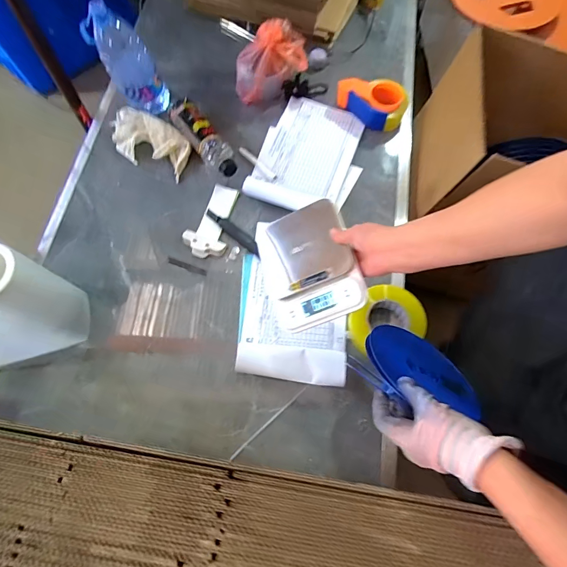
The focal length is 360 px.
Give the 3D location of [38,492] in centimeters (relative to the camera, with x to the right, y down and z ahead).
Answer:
(-28.6, 24.3, 42.5)

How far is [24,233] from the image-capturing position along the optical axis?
6.707 ft

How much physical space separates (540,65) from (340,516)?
98.7 centimetres

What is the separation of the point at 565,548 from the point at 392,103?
2.852ft

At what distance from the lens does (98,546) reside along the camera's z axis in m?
0.406

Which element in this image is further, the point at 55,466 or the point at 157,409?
the point at 157,409

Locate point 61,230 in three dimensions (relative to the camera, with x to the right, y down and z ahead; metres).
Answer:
(-0.503, -0.120, 0.824)

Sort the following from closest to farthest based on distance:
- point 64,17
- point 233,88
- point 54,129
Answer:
point 233,88
point 64,17
point 54,129

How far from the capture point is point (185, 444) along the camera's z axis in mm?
662

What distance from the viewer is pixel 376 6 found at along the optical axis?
100.8 centimetres

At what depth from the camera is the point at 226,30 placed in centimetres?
104.2

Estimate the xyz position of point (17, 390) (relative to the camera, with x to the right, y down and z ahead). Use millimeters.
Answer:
(-503, 202, 688)

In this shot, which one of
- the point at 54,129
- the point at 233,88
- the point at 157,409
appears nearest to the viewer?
the point at 157,409

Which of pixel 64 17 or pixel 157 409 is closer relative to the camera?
pixel 157 409

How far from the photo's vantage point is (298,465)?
64.5 centimetres

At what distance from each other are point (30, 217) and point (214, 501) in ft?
7.157

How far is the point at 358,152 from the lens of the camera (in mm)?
870

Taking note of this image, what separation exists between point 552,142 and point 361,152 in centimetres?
55.1

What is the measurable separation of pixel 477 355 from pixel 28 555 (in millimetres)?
704

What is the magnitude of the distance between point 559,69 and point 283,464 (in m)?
1.021

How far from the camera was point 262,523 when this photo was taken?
0.412 metres

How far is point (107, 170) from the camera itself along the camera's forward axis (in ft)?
2.797

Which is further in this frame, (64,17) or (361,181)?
(64,17)
